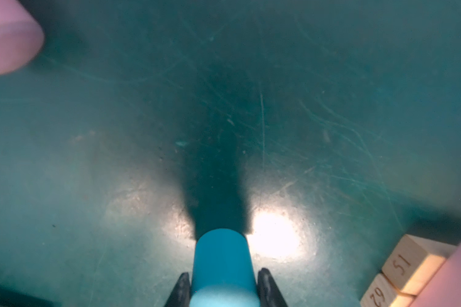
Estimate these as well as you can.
Prompt: If the tan bars were mistakenly moved to exactly where the teal cylinder located at (222, 254) is, would it shift to the left or right?
Response: left

Prompt: If the tan bars were pushed directly away from the teal cylinder located at (222, 254), would it move to the right or left in the image?
Response: right

